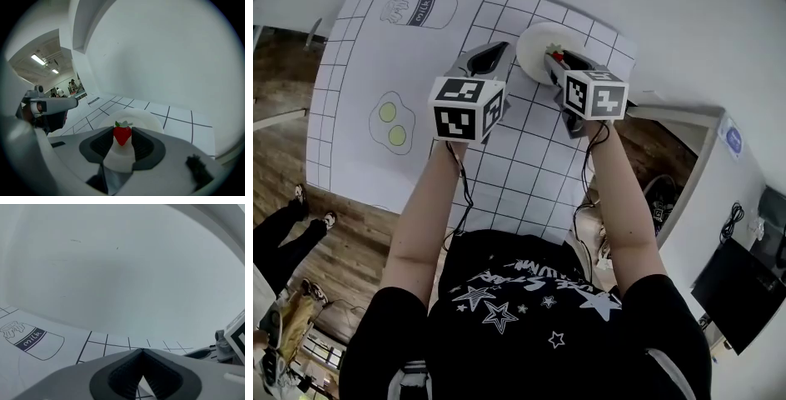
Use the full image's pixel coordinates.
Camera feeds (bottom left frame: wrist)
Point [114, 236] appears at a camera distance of 31.1 cm.
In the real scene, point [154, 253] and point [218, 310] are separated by 49.7 cm, point to point.
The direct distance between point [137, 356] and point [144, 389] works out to 11.0 cm.
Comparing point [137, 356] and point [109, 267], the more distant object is point [109, 267].
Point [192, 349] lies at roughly 25.4 cm from the camera.
